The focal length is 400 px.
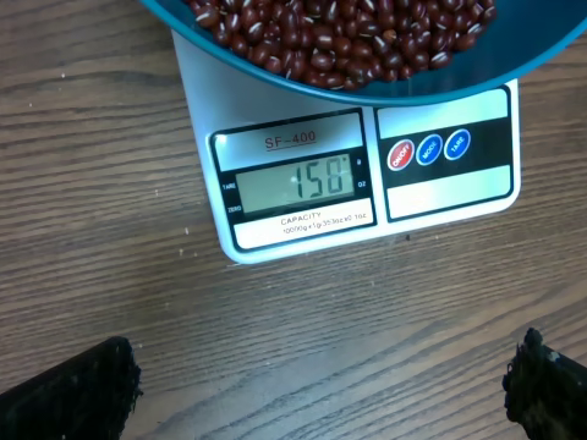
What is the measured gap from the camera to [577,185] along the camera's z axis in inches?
8.33

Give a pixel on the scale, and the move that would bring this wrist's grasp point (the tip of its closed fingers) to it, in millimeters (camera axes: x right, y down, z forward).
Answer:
(453, 183), offset (70, -52, 95)

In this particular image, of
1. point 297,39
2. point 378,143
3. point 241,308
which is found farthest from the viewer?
point 241,308

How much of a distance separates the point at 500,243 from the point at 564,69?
0.10 metres

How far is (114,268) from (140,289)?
0.051 feet

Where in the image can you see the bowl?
(526, 55)

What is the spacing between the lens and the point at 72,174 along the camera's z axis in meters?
0.19

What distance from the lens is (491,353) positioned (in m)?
0.22

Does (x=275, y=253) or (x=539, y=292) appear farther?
(x=539, y=292)

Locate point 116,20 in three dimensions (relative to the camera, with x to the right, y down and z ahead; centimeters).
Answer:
(-8.0, -9.1, 18.8)

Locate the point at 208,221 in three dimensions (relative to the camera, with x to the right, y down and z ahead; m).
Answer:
(-0.041, 0.001, 0.201)

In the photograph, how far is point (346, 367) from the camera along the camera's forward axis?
0.704 feet

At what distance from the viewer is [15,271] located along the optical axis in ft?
0.65

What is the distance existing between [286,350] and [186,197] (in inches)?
3.70

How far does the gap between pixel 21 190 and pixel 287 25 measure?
145 millimetres

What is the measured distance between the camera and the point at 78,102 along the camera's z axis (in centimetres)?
19.1

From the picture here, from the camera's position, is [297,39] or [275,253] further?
[275,253]

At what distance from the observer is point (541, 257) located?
0.705 ft

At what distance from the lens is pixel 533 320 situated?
219 millimetres
